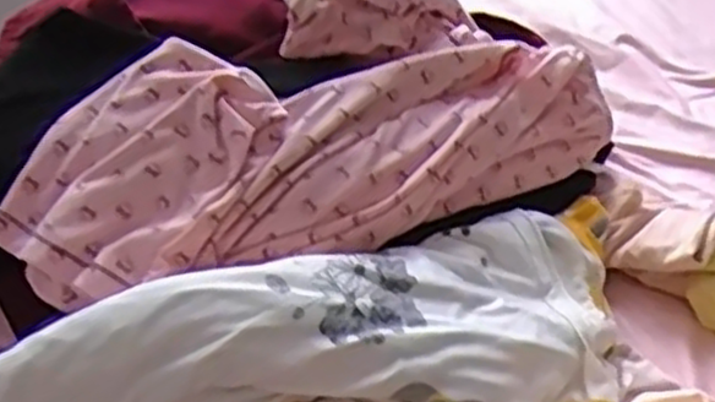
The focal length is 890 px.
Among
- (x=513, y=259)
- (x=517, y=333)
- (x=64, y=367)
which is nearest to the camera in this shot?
(x=64, y=367)

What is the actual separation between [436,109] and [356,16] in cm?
10.4

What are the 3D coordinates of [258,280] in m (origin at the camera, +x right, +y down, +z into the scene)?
(-0.065, 0.052, 0.586)

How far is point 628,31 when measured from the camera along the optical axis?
3.368 ft

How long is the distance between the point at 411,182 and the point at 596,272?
167mm

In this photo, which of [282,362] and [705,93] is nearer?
[282,362]

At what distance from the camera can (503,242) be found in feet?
2.27

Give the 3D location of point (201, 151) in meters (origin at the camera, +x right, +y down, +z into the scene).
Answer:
(-0.113, -0.036, 0.649)

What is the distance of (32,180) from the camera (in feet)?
2.20

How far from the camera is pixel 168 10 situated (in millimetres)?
753

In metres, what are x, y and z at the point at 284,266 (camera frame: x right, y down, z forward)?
(-0.050, 0.045, 0.607)

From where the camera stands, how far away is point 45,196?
2.205ft

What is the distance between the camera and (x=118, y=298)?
0.59m

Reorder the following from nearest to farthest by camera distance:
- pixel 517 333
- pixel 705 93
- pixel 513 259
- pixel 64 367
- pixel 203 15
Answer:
1. pixel 64 367
2. pixel 517 333
3. pixel 513 259
4. pixel 203 15
5. pixel 705 93

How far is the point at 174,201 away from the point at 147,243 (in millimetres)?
41

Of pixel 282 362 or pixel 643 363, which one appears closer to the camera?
pixel 282 362

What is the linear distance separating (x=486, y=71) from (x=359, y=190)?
0.568 feet

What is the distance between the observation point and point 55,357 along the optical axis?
56.2 centimetres

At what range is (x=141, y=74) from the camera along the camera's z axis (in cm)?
68.7

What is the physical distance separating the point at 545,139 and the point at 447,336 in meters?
0.24

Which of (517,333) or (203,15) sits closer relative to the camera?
(517,333)

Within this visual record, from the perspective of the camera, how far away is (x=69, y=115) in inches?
26.69

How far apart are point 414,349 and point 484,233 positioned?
154mm
